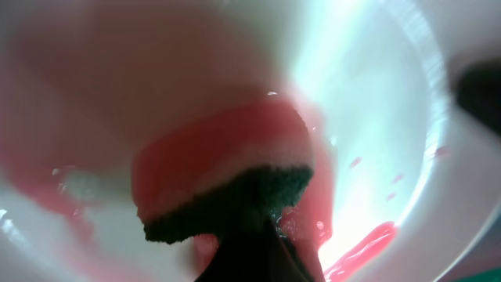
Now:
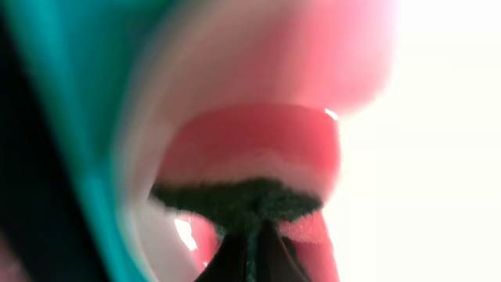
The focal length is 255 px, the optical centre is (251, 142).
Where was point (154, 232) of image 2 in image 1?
out of view
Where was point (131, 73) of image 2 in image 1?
out of view
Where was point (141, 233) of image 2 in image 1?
out of view
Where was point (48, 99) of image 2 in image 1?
out of view
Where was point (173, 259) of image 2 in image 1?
out of view
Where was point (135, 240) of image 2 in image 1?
out of view
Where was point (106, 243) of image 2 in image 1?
out of view
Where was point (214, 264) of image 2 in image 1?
on the gripper
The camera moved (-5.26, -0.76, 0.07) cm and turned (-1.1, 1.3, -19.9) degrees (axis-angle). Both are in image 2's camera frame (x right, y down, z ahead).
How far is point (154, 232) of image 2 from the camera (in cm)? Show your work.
Same point in image 1: out of view, so can't triangulate
Depth by eye ≈ 10.9 cm
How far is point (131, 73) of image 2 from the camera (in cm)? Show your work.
Same point in image 1: out of view, so can't triangulate
Depth by eye ≈ 7.6 cm
